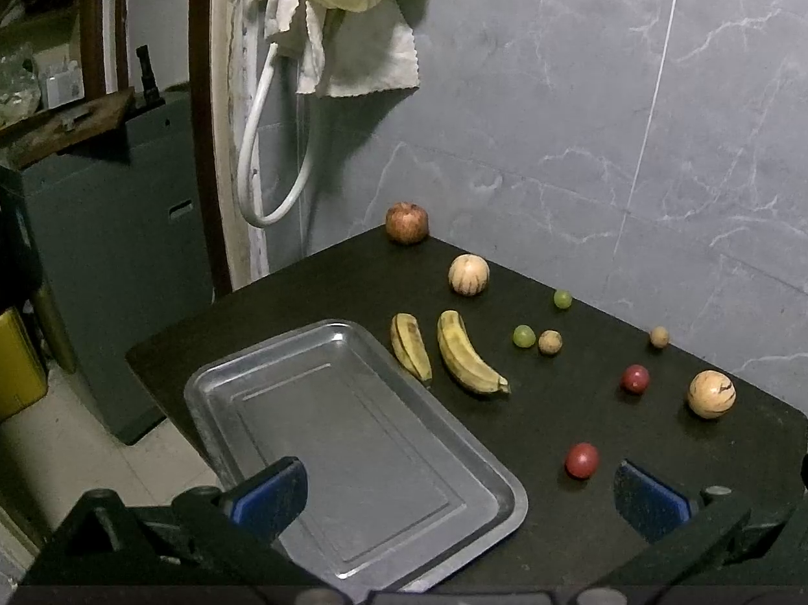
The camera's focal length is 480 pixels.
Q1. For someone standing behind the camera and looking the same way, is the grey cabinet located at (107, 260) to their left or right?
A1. Left.

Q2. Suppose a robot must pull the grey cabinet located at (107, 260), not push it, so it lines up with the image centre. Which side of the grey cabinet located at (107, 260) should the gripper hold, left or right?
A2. Right.

